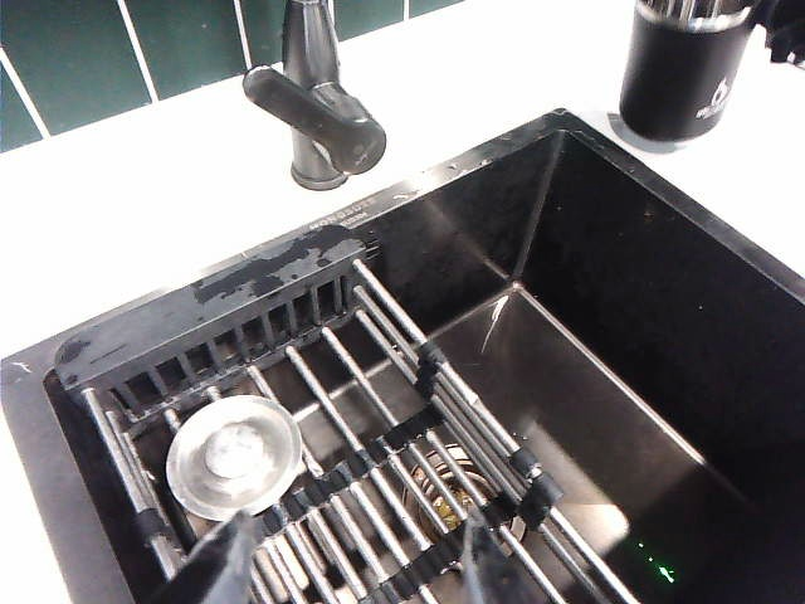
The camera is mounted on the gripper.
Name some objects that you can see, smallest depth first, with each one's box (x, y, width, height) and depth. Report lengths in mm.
1. black faucet: [243, 0, 143, 190], 359 mm
2. metal dish drying rack: [57, 248, 581, 356], 370 mm
3. metal bowl: [166, 395, 136, 126], 375 mm
4. black mug: [620, 0, 135, 141], 444 mm
5. black sink: [3, 109, 802, 494], 549 mm

